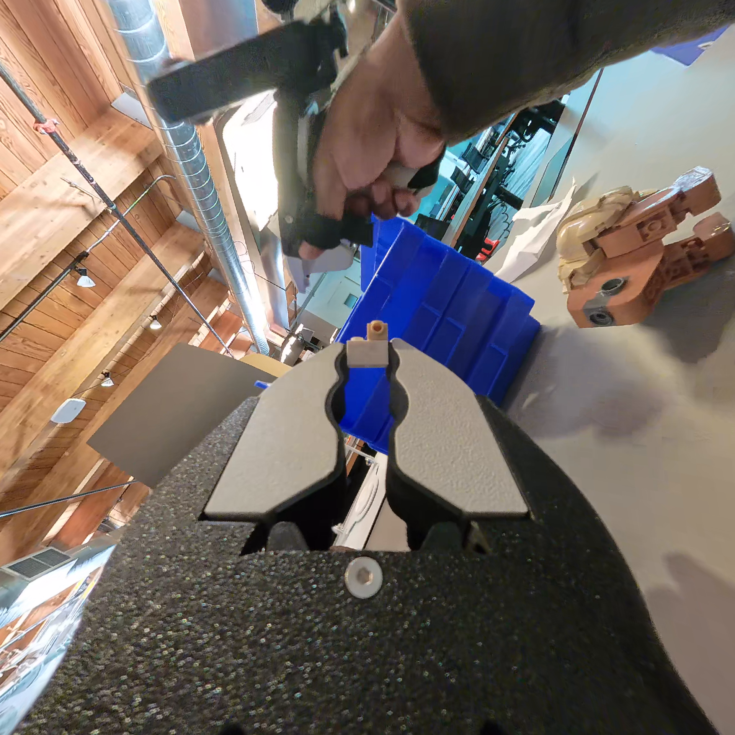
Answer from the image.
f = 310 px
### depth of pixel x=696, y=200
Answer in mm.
166 mm

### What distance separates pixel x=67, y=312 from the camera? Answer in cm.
286.5 cm

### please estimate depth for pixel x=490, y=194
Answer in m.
2.476 m

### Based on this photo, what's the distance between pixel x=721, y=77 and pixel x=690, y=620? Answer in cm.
42.2 cm

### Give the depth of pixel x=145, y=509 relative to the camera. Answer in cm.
6.4 cm

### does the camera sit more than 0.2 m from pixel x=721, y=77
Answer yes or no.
Yes

